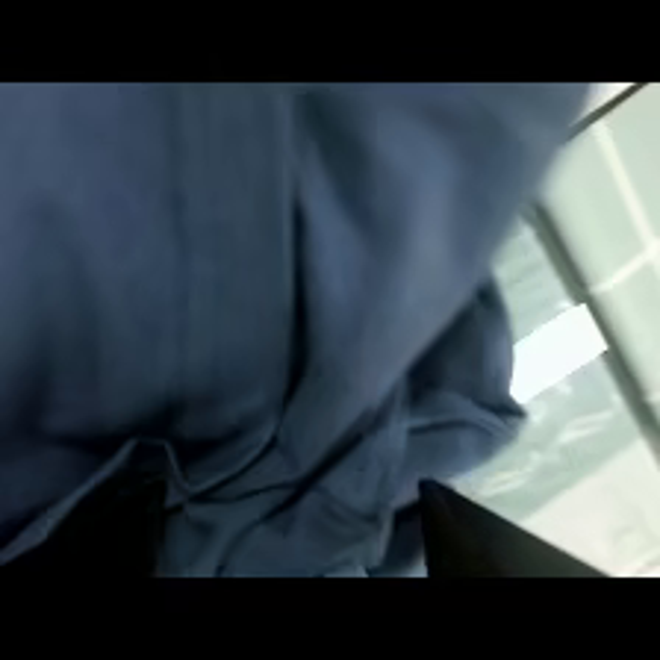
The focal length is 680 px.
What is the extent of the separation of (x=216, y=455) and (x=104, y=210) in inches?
2.91

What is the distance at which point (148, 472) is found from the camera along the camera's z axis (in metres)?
0.19

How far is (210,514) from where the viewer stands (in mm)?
196

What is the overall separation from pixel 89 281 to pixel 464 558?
0.12 meters

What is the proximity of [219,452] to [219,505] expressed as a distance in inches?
0.62

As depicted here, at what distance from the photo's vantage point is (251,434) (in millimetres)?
195

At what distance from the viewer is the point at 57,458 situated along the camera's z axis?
7.37 inches

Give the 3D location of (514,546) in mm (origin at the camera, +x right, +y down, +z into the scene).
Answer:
(49, 39, 146)

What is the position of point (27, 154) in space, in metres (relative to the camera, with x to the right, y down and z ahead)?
(-0.066, -0.054, 0.172)

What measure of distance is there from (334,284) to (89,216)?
68 mm

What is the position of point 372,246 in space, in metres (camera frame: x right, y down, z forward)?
(0.024, -0.033, 0.187)

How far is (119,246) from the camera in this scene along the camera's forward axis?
180mm

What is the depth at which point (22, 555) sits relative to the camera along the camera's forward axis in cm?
14.1

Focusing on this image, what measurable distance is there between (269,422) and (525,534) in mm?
76

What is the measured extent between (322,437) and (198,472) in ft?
0.12

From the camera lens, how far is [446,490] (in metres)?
0.18

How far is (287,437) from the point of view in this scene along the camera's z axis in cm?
19.7

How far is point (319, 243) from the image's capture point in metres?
0.18
